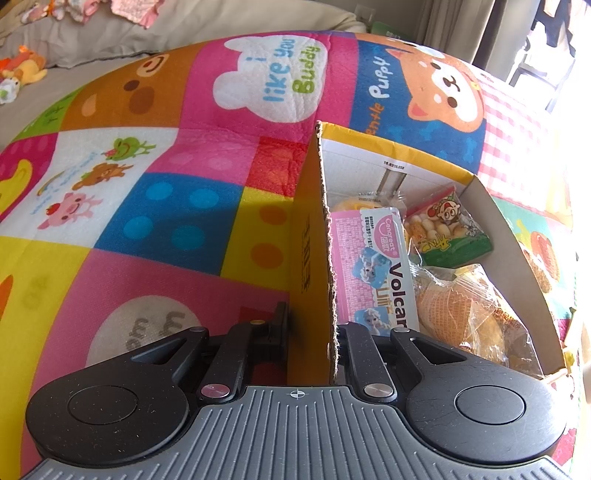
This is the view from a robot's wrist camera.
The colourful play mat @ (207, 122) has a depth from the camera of 28.5 cm.
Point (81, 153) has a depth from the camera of 25.6 cm.
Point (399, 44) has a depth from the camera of 31.8 cm.
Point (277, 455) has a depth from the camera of 4.0 cm.
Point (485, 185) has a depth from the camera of 32.9 cm.
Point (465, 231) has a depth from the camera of 19.2 cm.
